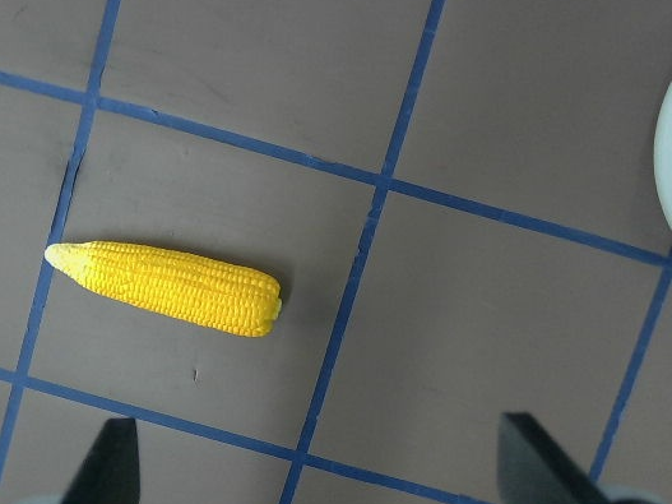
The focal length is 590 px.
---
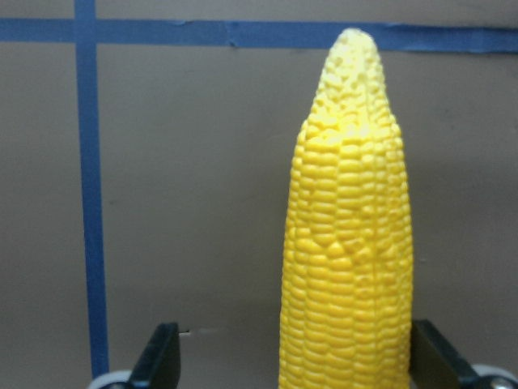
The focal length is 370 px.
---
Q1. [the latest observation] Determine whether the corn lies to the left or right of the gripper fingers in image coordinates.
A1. right

